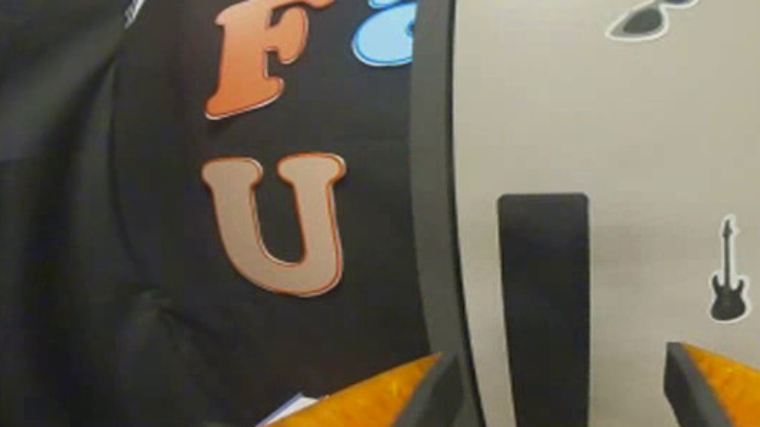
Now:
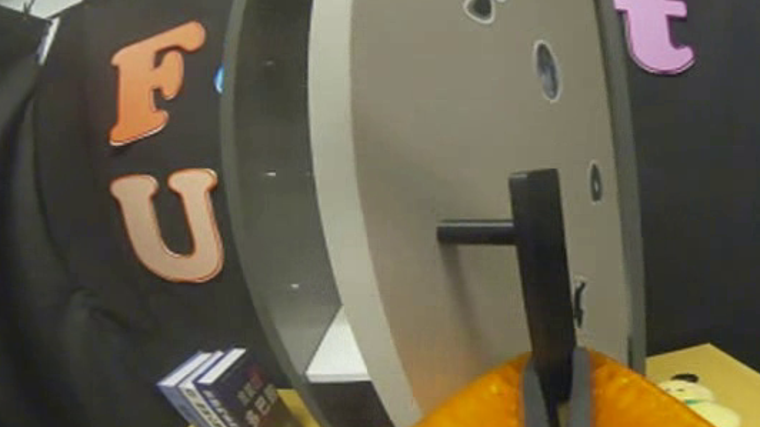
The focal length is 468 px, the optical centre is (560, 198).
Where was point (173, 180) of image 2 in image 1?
[284, 167]
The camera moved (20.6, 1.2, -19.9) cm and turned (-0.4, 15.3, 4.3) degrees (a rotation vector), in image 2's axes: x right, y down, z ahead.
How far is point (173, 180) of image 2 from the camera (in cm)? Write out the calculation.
Match in image 1: (284, 167)
Lens distortion: too large to triangulate
Depth ≈ 80.3 cm
